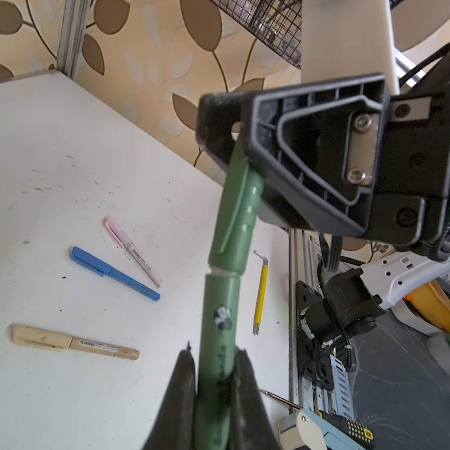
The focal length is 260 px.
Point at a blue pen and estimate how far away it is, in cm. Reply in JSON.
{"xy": [83, 258], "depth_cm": 35.8}
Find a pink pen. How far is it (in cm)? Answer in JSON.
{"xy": [109, 222], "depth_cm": 42.0}
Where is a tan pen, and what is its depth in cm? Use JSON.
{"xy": [34, 337], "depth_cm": 27.7}
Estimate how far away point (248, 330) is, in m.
0.438
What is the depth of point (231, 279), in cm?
8.1
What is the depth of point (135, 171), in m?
0.544
